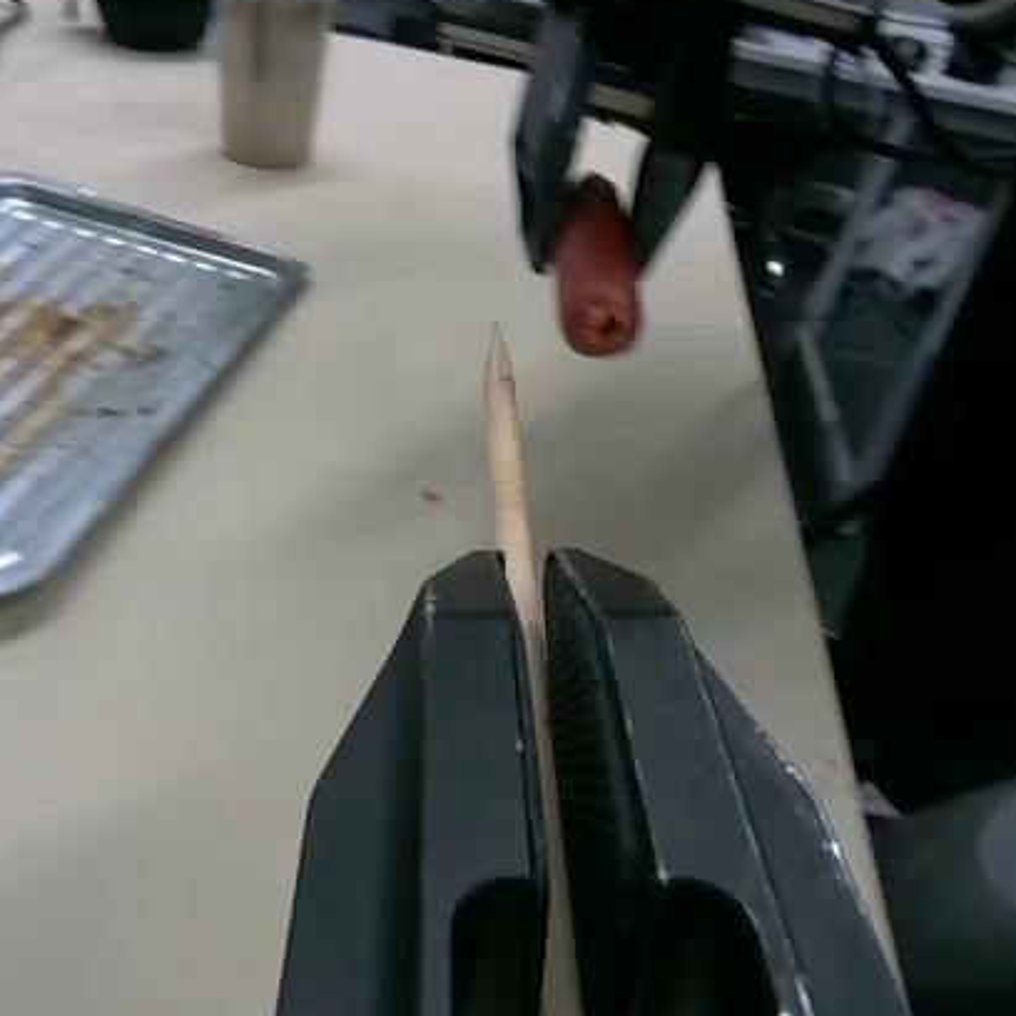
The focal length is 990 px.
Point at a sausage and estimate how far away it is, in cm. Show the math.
Position in the image: (593, 297)
Opposite edges: (554, 271), (638, 262)
Apparent size = √((638 - 554)² + (271 - 262)²) = 84 px
Physical size ≈ 1.9 cm
Depth = focal length · physical size / apparent size = 990 · 1.9 / 84 = 22.4 cm
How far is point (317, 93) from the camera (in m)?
0.503
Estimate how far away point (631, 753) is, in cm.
6.5
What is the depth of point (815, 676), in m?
0.271
